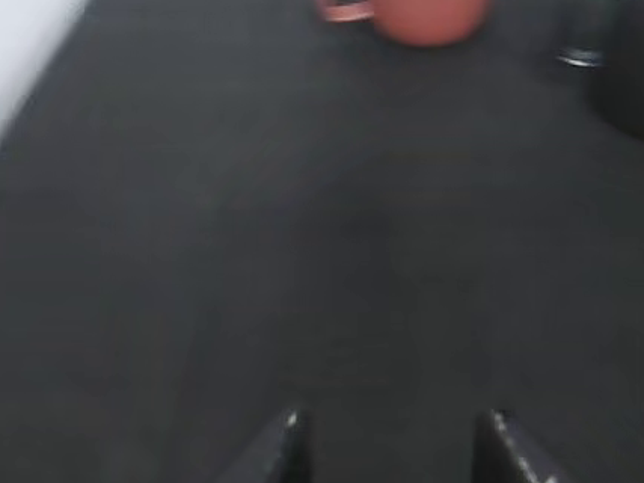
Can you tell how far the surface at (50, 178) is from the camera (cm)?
~41.8 cm
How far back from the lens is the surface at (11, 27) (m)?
~0.502 m
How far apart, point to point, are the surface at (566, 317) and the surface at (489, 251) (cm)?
~5.3 cm
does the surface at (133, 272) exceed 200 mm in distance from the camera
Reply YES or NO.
YES
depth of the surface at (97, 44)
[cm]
~50.9 cm
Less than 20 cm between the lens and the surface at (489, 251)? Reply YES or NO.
NO
